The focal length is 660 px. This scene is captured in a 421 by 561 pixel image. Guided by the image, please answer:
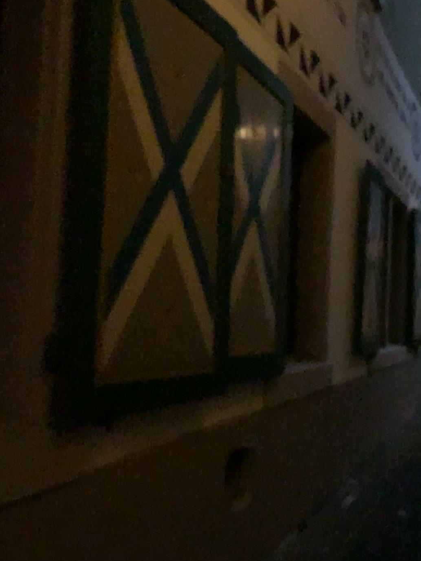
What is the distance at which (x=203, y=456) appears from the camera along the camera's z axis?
274 cm

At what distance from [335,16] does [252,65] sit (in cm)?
201

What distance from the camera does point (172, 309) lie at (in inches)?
90.8

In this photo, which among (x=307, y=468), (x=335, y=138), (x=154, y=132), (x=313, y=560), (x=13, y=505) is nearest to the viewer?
(x=13, y=505)

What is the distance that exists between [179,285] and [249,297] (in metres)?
0.72

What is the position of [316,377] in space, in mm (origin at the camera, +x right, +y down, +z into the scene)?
(684, 622, 4244)

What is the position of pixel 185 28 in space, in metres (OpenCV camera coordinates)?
(-0.09, -0.91, 2.35)

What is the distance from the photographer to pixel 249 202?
2.99 meters

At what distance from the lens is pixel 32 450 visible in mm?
1762

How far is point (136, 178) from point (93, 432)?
2.64 ft

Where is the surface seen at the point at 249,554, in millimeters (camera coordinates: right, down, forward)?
(188, 1322, 3206)

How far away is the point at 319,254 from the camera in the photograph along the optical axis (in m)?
4.33

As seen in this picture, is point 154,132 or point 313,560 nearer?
point 154,132

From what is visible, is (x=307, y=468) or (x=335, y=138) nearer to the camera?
(x=307, y=468)

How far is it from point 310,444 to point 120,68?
110 inches

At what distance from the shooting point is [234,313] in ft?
9.19

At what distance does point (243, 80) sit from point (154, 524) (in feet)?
6.12

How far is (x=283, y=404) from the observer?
3.63m

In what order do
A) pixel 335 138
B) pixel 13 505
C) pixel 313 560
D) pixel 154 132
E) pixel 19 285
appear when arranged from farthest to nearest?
pixel 335 138
pixel 313 560
pixel 154 132
pixel 19 285
pixel 13 505

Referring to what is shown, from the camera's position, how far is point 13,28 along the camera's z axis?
189cm

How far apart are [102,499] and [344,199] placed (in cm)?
321

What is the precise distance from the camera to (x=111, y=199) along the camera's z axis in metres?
2.03

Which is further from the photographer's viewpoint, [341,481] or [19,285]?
[341,481]
